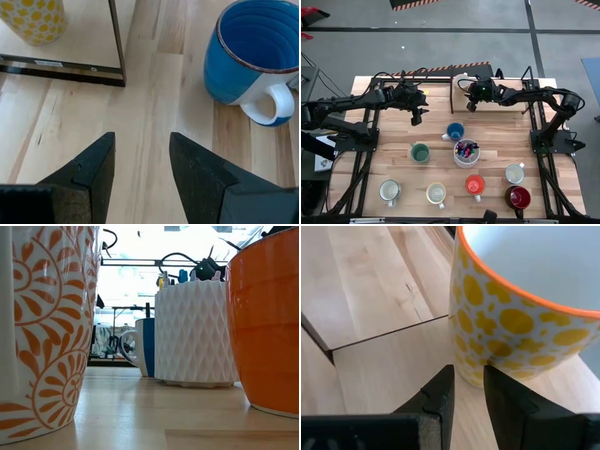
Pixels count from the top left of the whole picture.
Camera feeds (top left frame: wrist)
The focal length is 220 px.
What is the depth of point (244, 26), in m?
0.231
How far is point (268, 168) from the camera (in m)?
0.241
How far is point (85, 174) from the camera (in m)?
0.064
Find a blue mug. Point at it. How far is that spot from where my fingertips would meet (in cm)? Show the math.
Where the fingertips would meet: pixel (146, 142), depth ≈ 11.0 cm
Blue mug: pixel (262, 46), depth ≈ 24.2 cm
Forward = object depth − fingertip depth = 24.2 − 11.0 = 13.2 cm
Right of the fingertips ≈ 14.3 cm
Down from the fingertips ≈ -8.4 cm
Distance = √(forward² + right² + down²) = √(13.2² + 14.3² + (-8.4)²) = 21.2 cm
